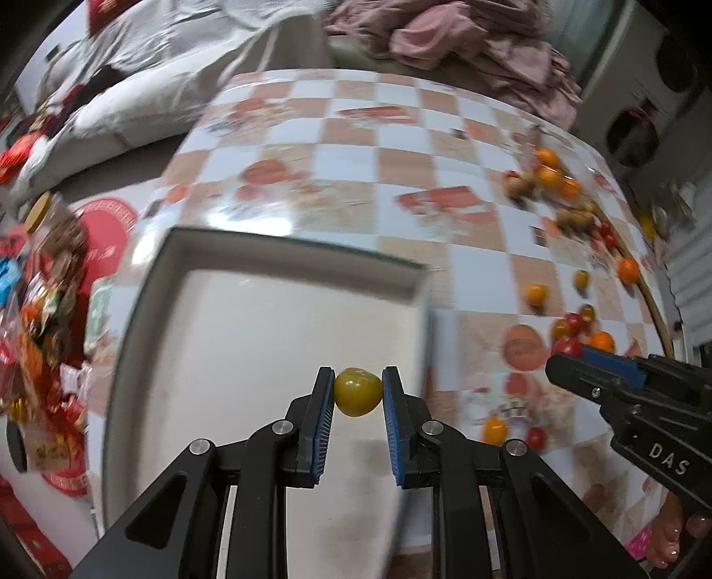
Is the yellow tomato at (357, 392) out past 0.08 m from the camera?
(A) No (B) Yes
(B)
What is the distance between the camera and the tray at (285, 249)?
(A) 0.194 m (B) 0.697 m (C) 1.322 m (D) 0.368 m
(A)
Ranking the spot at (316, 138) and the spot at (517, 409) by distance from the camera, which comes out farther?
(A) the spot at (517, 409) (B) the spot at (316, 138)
(B)
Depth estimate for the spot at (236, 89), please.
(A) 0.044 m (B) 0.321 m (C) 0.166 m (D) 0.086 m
(B)
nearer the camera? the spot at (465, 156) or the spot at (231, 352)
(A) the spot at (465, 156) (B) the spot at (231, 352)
(B)
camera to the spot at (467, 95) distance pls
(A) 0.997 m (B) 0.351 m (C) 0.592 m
(B)
